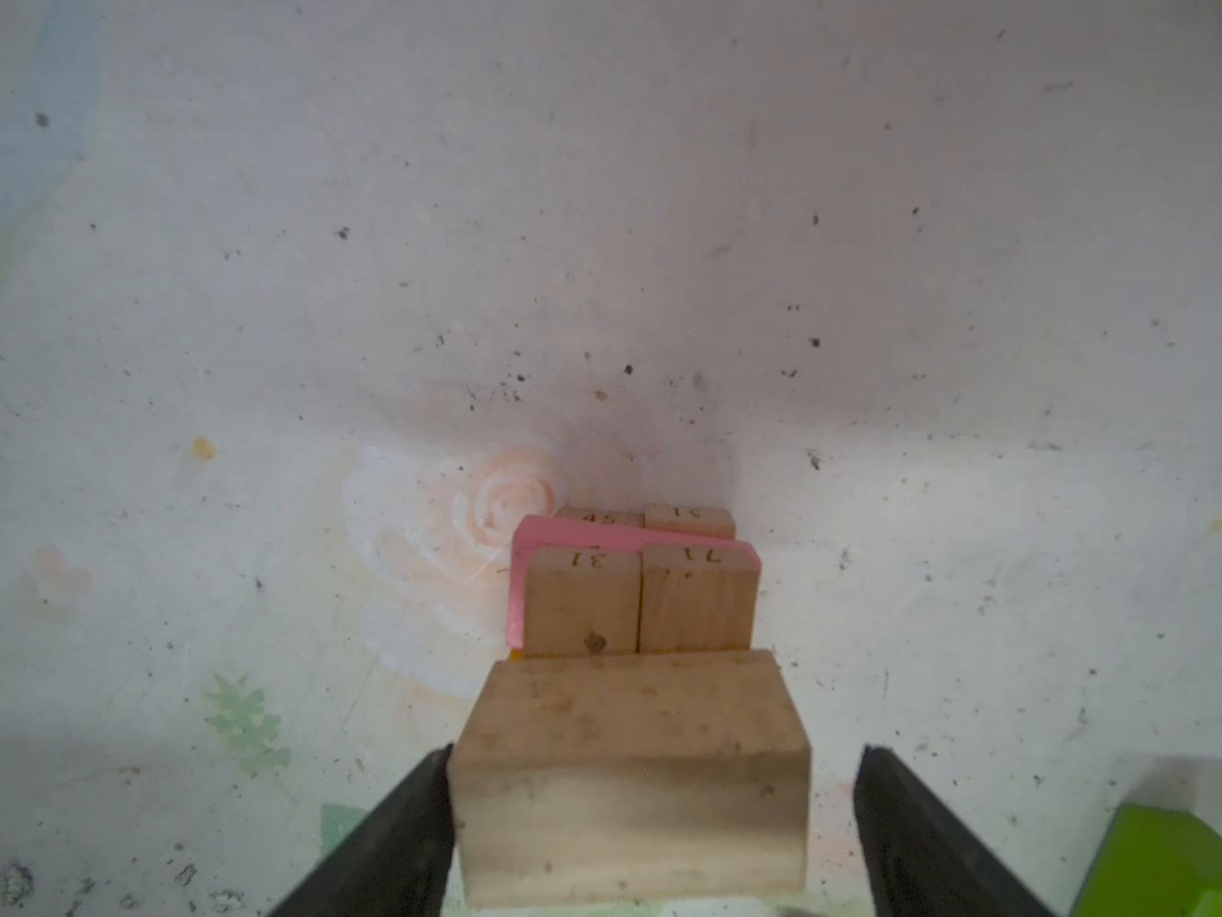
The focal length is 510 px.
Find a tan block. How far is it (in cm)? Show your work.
Position in the image: (629, 769)
Edges: (450, 787), (809, 770)
Apparent span = √((809 − 450)² + (787 − 770)²) = 359 px
True span ≈ 5.9 cm
Depth = focal length × true span ÷ apparent span = 510 × 5.9 ÷ 359 = 8.4 cm
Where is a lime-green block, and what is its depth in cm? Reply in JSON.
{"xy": [1164, 870], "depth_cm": 16.3}
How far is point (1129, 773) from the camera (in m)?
0.177
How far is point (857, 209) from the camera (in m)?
0.133
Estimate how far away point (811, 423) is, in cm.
14.6
